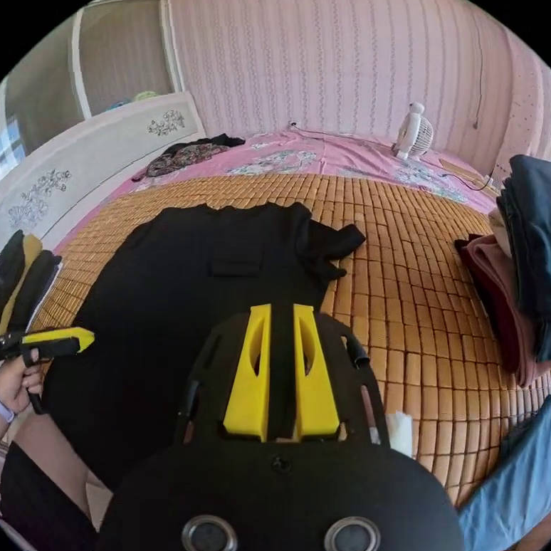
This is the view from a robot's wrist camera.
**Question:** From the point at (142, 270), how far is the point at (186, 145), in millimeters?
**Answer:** around 1139 mm

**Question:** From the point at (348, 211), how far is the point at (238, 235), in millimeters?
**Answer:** around 241 mm

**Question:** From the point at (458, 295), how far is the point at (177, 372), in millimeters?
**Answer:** around 429 mm

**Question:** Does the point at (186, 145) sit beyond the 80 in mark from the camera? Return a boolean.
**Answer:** false

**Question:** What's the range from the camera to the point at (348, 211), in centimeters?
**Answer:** around 41.6 cm

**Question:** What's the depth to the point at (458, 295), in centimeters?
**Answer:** around 24.3 cm

